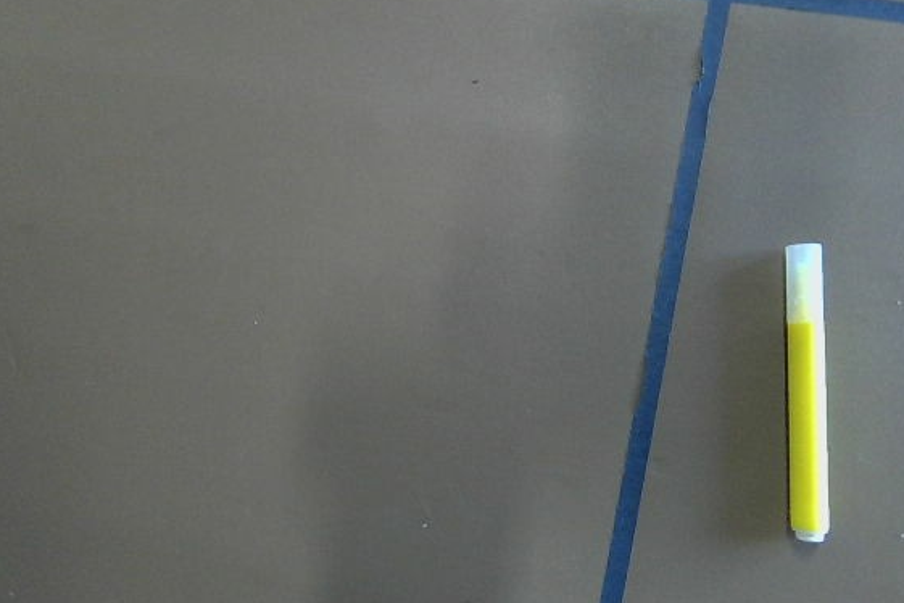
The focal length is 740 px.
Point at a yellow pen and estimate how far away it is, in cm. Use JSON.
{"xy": [804, 291], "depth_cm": 33.5}
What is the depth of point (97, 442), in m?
0.382
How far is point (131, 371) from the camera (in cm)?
38.2
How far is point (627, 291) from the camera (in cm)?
35.4
